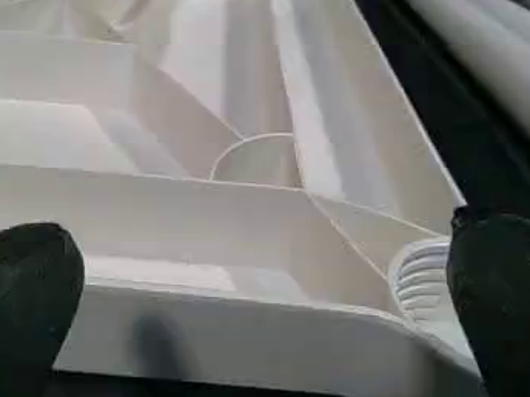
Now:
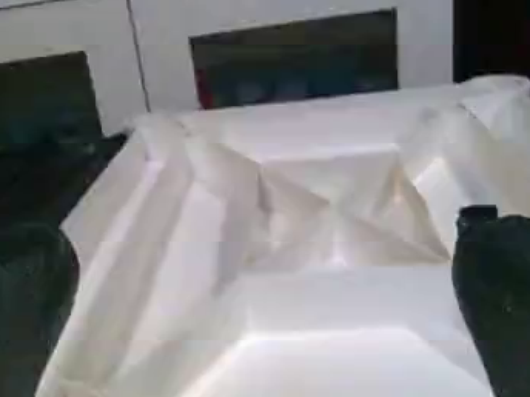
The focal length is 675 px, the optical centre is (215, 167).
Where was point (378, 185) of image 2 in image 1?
out of view
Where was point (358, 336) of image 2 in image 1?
[40, 104]
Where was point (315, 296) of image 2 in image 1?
[2, 58]
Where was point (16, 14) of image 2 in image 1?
out of view
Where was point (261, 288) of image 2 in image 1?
out of view
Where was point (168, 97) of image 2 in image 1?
out of view
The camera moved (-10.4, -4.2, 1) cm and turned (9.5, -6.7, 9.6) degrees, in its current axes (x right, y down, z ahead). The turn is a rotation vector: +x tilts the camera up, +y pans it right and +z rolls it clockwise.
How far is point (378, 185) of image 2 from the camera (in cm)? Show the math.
Same point in image 1: out of view, so can't triangulate
Depth ~ 38.7 cm
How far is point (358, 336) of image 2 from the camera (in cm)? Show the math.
Same point in image 1: (40, 104)
Lens distortion: small
Without the rotation = (40, 104) rotated by (-9.5, 6.7, -9.6) degrees = (123, 239)
Parallax in x = 123 - 358 = -235 px
Pixels from centre = 123 - 215 = -92 px
Depth = (focal length * move right - pixels from centre * move ahead) / parallax = (675 * (-10.4) - (-92) * 1) / (-235) = (-7020 - (-92)) / (-235) = -6928 / (-235) = 29.5 cm
